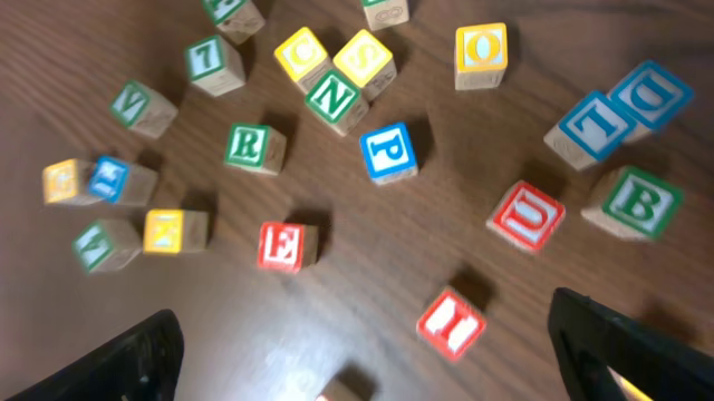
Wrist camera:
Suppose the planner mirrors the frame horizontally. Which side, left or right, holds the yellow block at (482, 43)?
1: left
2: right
1
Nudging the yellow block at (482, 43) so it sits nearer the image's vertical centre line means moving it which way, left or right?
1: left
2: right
1
